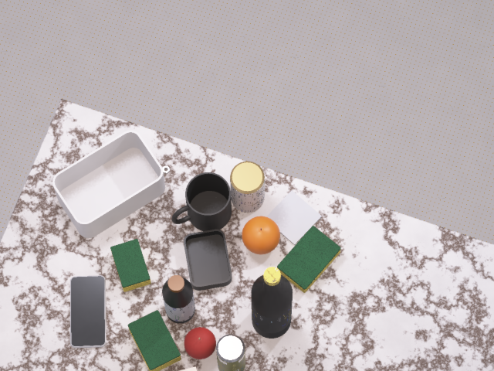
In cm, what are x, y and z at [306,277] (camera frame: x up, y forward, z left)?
(-17.6, 342.1, -11.5)

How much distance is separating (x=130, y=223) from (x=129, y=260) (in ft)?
0.309

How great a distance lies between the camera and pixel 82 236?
348.3 centimetres

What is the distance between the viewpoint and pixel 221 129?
174.32 inches

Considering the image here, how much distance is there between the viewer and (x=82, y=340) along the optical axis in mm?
3406

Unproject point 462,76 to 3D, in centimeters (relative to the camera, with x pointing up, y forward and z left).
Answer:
(27.2, 446.9, -54.2)

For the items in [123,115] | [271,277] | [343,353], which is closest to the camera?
[271,277]

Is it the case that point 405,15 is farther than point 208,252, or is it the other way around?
point 405,15

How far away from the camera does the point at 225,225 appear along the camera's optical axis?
348.8cm

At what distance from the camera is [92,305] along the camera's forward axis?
11.247ft

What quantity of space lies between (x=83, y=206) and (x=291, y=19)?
120.5 centimetres

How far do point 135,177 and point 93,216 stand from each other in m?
0.114

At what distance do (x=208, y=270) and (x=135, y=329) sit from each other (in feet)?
0.627

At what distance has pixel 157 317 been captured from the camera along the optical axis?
3.387 meters

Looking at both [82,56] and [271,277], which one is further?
[82,56]

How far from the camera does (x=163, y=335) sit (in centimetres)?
337.6

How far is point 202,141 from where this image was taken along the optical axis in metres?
4.417
